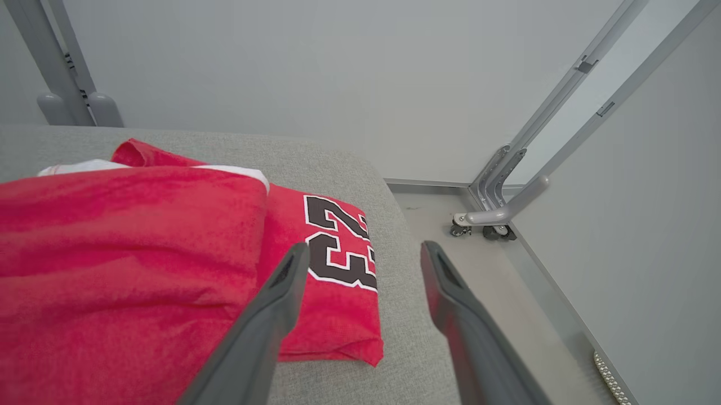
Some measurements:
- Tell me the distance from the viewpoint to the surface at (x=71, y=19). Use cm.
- 37.9 centimeters
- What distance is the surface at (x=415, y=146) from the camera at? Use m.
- 0.761 meters
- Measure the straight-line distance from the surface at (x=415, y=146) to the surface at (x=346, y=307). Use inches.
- 25.4 inches
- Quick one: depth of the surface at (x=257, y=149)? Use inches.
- 13.3 inches
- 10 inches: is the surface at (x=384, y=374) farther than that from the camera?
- No
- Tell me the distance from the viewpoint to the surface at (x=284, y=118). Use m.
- 0.600 meters
